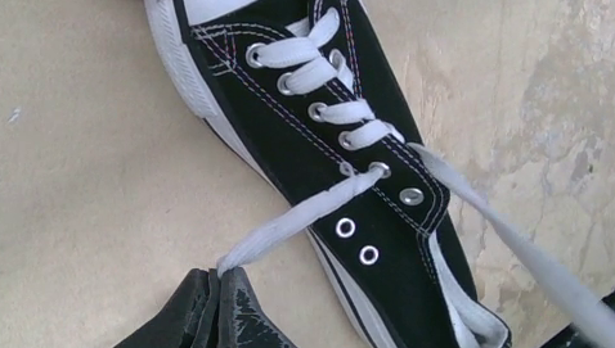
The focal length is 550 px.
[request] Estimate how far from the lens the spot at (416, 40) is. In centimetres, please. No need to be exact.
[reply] 30 centimetres
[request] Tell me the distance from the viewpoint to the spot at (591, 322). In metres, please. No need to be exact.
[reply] 0.39 metres
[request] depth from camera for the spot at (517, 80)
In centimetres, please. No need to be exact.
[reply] 34 centimetres
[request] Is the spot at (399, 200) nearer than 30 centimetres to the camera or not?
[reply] yes
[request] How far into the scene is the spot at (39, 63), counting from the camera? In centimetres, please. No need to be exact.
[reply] 20 centimetres
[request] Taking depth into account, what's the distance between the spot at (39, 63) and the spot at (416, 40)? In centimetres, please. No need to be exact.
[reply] 19 centimetres
